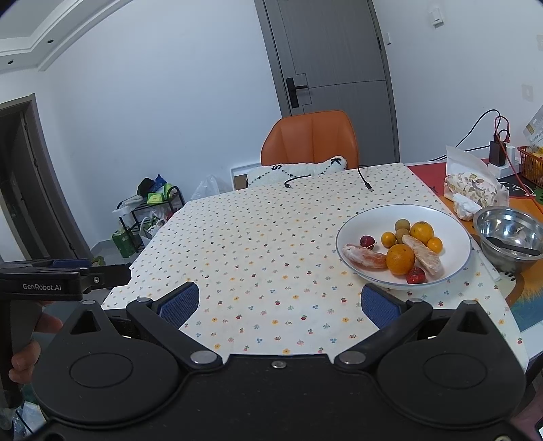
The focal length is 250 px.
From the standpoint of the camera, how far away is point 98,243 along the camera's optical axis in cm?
242.3

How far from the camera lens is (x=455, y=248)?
0.996 ft

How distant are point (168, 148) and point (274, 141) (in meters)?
1.201

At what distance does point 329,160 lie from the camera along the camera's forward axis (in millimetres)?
1031

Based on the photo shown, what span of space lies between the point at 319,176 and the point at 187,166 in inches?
61.60

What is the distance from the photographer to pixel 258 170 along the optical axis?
1163 mm

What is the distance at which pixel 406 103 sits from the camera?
1.438 metres

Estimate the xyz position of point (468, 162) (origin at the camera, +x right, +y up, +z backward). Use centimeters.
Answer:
(37.3, 12.1, -38.7)

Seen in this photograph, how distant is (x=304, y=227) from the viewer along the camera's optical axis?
49.9 centimetres

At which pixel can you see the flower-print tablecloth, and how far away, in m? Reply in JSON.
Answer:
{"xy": [272, 244], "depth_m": 0.469}

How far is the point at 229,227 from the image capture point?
1.878 ft

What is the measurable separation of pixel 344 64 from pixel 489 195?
165.1 centimetres

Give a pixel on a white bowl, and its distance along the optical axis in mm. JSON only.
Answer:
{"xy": [451, 242], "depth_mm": 320}

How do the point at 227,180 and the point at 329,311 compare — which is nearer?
the point at 329,311

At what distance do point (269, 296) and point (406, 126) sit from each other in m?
1.714

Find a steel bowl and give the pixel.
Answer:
[509,234]

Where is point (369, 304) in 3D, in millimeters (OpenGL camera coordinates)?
(45, -40, -117)

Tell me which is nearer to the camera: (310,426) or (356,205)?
(310,426)

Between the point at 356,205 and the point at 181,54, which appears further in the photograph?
the point at 181,54

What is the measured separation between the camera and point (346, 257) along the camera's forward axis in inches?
13.32
